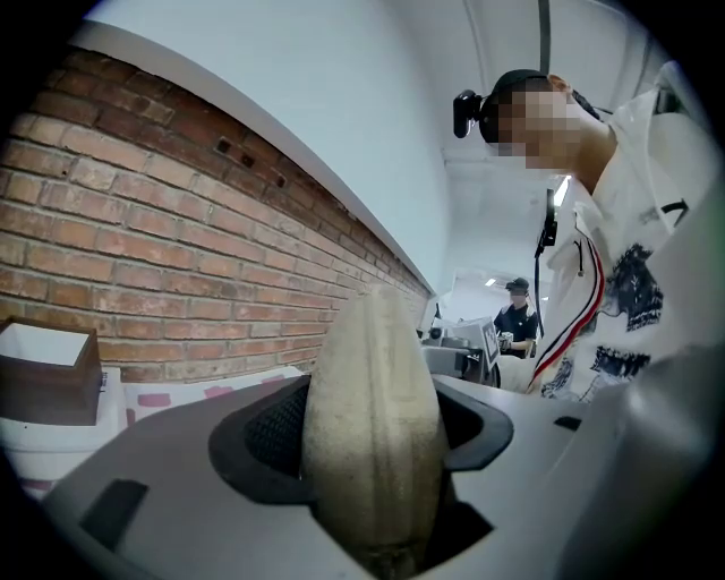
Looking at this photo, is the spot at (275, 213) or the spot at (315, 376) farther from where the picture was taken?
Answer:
The spot at (275, 213).
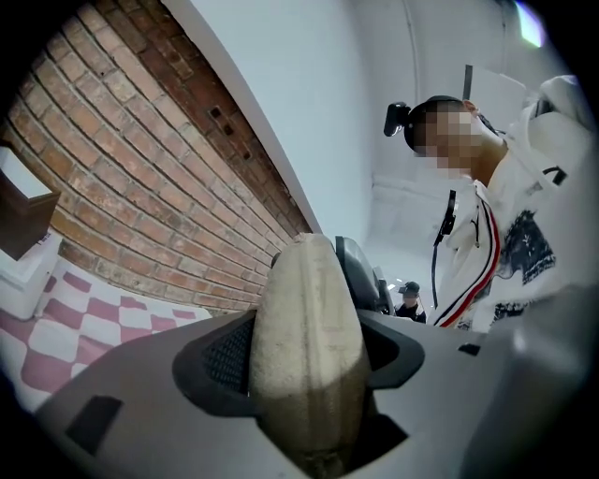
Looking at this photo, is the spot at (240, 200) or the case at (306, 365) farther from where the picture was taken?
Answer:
The spot at (240, 200).
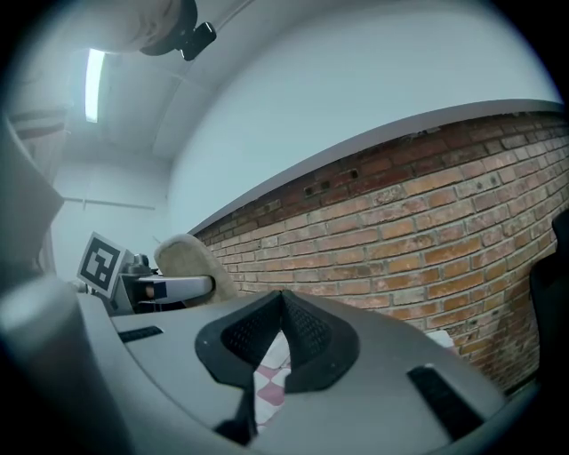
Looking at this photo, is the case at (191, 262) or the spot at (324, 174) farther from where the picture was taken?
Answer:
The spot at (324, 174).
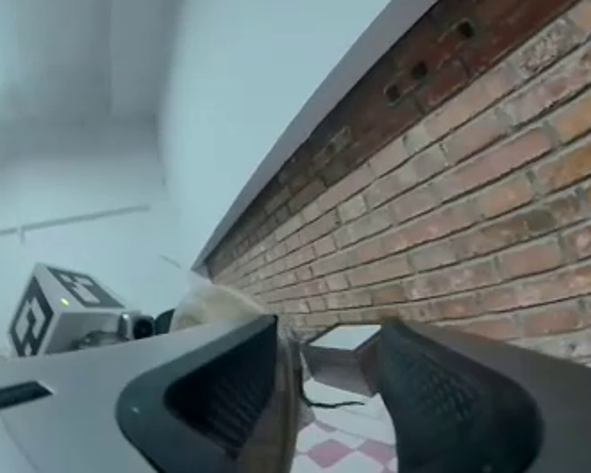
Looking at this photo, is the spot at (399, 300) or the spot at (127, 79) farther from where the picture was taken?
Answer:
The spot at (127, 79).
